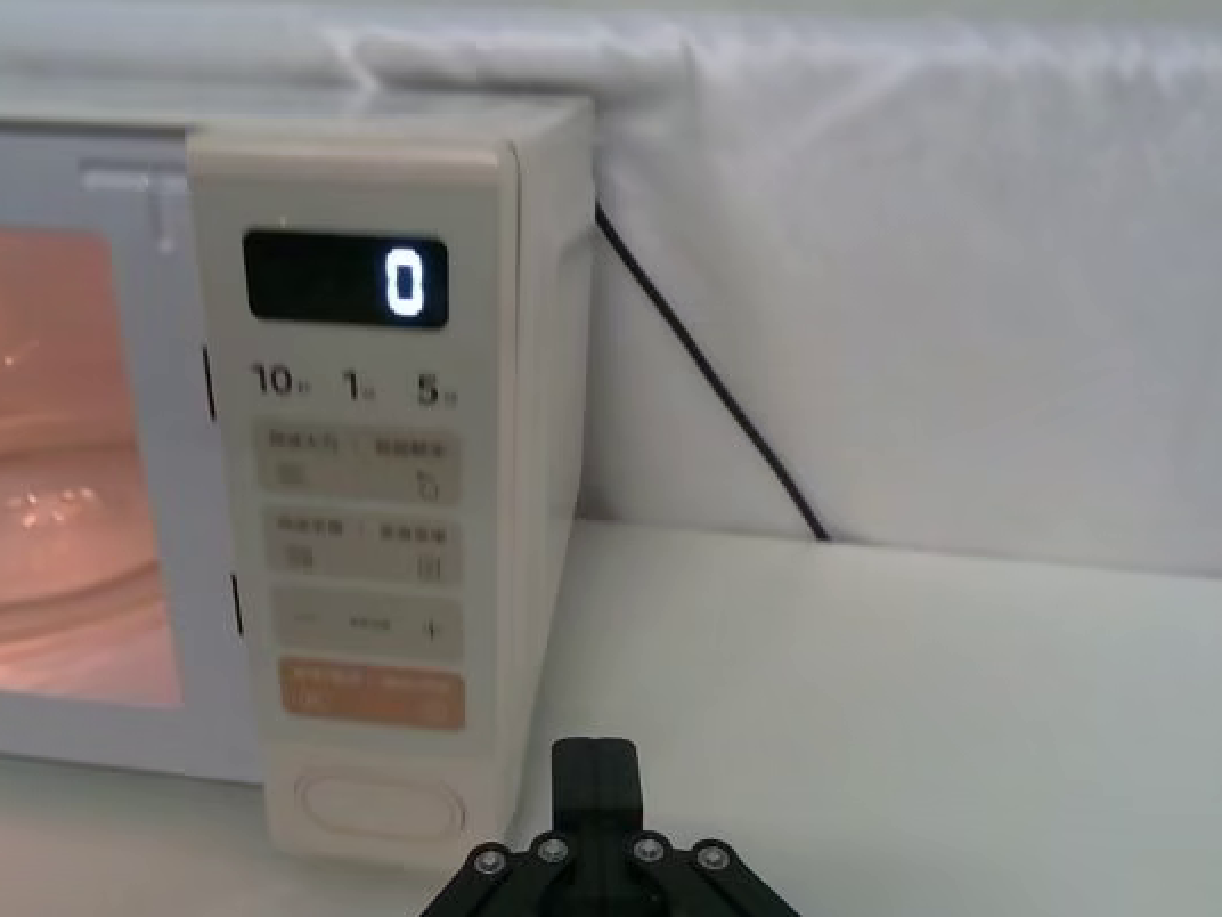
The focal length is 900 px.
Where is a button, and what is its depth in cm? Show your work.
Position in the image: (368, 799)
Edge pixels: (296, 797), (466, 814)
Span in the image = √((466 - 296)² + (814 - 797)²) = 171 px
Actual span ≈ 5.8 cm
Depth = focal length × actual span / span in the image = 900 × 5.8 / 171 = 30.5 cm
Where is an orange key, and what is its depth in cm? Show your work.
Position in the image: (372, 694)
Edge pixels: (281, 685), (463, 702)
Span in the image = √((463 - 281)² + (702 - 685)²) = 183 px
Actual span ≈ 5.8 cm
Depth = focal length × actual span / span in the image = 900 × 5.8 / 183 = 28.5 cm
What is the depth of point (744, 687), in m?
0.432
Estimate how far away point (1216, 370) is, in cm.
47.9
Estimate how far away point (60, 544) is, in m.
0.417
